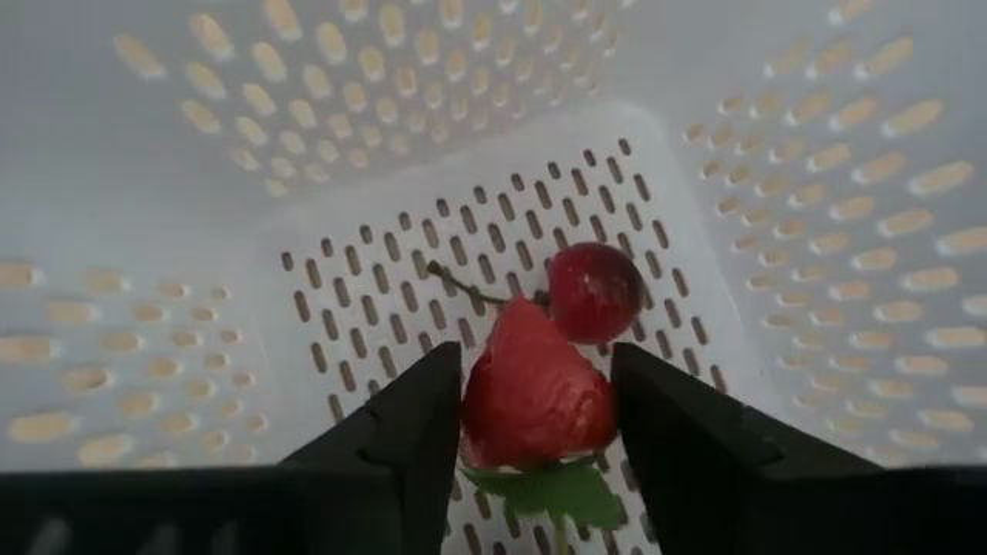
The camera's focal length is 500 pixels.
- fingertips → the red ball: 0.9 inches
